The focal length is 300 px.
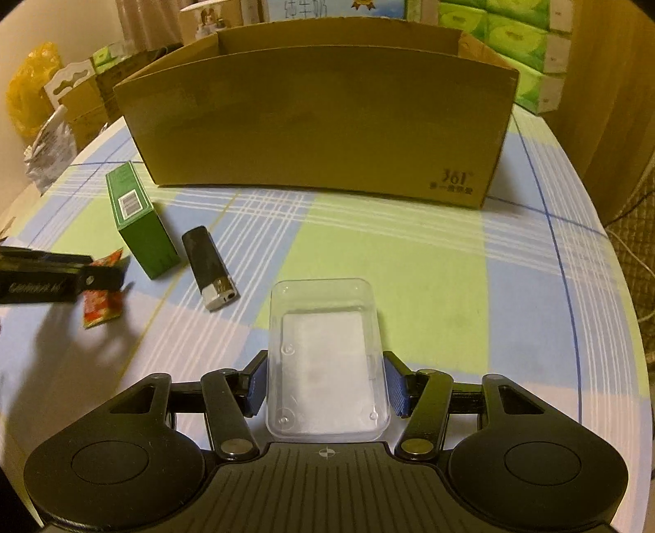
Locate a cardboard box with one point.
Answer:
[319, 123]

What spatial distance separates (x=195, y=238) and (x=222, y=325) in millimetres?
81

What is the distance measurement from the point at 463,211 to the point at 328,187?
11.9 centimetres

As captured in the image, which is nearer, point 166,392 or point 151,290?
point 166,392

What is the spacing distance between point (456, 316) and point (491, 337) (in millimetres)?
28

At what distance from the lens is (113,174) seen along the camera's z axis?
9.00 inches

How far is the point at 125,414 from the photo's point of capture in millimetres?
58

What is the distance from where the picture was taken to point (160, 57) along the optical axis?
3.620 feet

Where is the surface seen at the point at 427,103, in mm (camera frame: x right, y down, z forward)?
(68, -112, 183)

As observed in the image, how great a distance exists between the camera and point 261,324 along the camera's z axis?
18.9 cm

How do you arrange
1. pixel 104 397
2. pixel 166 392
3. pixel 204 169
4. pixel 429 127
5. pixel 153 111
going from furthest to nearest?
pixel 204 169, pixel 153 111, pixel 429 127, pixel 104 397, pixel 166 392

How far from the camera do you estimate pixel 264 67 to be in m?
0.181

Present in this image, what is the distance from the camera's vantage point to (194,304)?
200 millimetres

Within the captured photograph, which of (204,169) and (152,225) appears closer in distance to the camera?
(152,225)

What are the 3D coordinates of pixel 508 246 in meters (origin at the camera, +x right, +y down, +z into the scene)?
(0.148, -0.018, 0.221)

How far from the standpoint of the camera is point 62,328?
0.188 metres

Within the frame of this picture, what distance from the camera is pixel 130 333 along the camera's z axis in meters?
0.185

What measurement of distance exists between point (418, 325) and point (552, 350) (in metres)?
0.100
